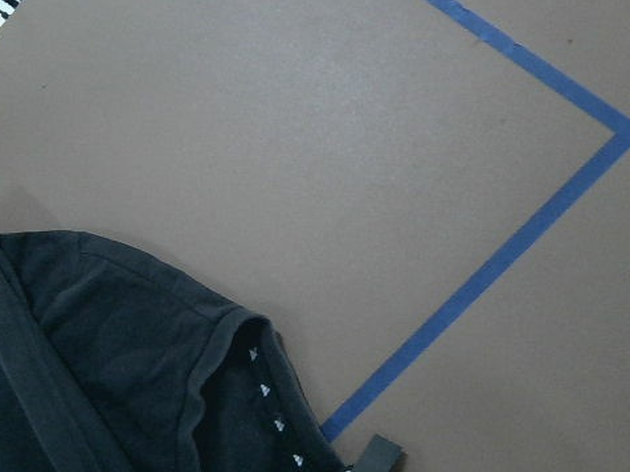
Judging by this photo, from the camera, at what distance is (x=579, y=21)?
13.18 inches

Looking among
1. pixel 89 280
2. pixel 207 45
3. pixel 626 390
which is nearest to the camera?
pixel 626 390

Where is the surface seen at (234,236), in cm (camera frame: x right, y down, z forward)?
(-4.8, 0.0, 36.5)

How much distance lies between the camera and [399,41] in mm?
366

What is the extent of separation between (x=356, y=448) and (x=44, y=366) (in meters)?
0.204

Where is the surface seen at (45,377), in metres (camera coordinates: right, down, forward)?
(-0.167, 0.088, 0.373)

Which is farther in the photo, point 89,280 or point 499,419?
point 89,280

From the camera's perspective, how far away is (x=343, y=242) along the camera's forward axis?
34.2 cm

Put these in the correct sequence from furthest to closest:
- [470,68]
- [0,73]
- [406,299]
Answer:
1. [0,73]
2. [470,68]
3. [406,299]

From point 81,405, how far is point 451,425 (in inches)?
8.55

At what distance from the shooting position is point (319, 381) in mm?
324

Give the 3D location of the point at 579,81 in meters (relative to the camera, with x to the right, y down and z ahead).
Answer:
(0.138, -0.081, 0.326)

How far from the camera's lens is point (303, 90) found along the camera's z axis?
1.239 ft

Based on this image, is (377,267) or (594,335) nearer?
(594,335)

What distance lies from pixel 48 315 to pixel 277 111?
0.640 ft

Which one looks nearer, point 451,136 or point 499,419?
point 499,419

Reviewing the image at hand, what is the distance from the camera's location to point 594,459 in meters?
0.275

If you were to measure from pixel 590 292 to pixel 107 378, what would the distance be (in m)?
0.271

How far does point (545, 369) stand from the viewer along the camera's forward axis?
292 millimetres

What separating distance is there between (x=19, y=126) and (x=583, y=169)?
1.238ft

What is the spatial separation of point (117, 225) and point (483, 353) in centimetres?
23.9

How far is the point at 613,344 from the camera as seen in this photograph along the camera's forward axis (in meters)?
0.286

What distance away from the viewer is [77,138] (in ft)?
1.393
